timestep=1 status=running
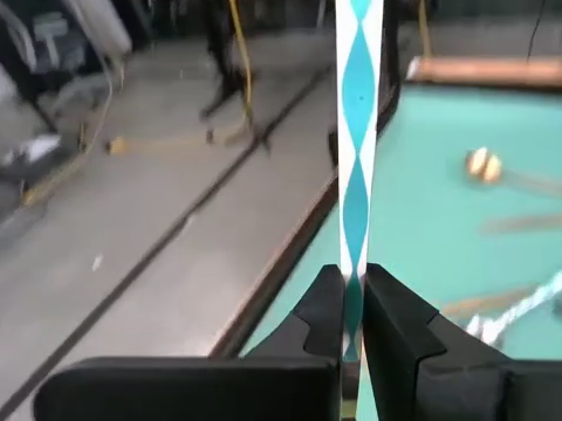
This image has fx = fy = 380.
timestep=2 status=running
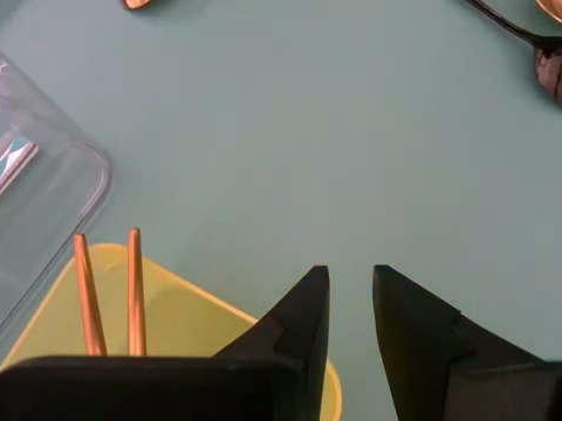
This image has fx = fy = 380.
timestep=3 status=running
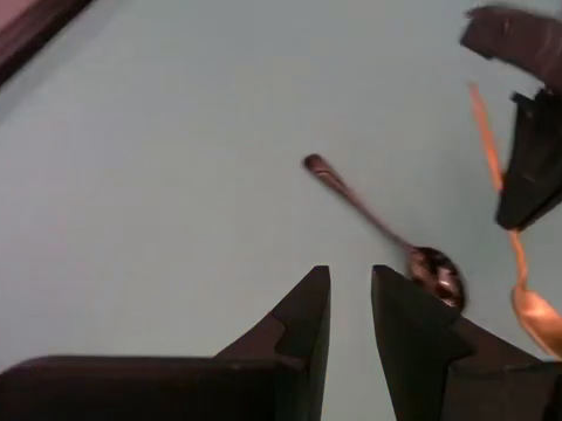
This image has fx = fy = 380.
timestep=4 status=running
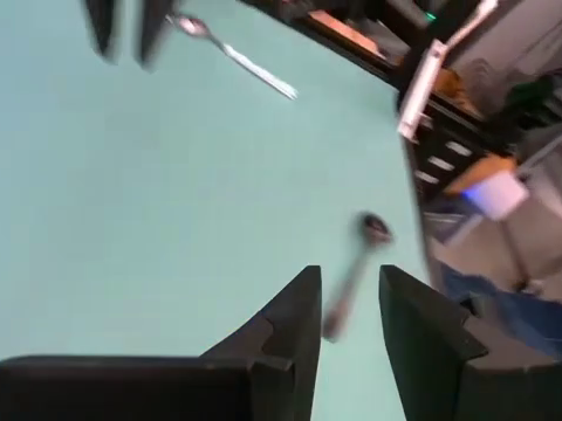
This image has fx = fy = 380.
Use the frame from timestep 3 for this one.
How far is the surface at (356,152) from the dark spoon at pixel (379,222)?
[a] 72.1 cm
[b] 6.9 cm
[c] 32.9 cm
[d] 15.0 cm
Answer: b
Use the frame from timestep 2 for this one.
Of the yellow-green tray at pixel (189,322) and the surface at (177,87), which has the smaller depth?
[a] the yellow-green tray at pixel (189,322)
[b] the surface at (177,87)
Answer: a
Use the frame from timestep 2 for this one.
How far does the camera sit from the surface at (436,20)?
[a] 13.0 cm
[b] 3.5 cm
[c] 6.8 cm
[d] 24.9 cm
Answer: d
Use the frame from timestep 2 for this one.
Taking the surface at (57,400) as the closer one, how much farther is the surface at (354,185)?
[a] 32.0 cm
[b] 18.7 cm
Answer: b
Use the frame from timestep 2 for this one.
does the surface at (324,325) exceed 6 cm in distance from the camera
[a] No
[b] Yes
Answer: b
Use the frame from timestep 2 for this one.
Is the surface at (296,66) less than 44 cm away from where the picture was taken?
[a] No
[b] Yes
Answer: b
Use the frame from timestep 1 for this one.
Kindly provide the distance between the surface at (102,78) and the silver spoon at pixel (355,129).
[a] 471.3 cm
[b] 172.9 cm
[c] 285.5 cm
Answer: a
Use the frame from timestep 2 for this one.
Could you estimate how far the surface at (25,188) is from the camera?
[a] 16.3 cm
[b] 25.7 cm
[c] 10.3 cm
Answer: b
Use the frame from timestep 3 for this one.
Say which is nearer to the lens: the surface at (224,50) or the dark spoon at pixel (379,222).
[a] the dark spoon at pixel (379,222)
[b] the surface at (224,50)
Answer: a
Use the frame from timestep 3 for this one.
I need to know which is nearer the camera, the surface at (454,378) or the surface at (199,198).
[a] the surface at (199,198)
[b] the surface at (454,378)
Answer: b
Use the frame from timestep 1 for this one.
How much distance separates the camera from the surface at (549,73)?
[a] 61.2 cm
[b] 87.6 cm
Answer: a
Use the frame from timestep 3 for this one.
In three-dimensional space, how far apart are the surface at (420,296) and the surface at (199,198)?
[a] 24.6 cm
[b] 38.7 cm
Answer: a
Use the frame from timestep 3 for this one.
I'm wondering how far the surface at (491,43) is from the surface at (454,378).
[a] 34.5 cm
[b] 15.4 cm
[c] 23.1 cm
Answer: b
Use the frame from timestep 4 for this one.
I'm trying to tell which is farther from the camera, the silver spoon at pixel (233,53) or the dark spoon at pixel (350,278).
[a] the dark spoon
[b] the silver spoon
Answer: b
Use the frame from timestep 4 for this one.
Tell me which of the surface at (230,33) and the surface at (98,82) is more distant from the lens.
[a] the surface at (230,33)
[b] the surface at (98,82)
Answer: a
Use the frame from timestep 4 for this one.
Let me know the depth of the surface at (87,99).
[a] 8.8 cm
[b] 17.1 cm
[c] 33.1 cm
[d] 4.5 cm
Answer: c
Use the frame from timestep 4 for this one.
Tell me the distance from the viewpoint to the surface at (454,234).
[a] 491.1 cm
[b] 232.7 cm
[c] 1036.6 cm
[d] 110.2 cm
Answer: d
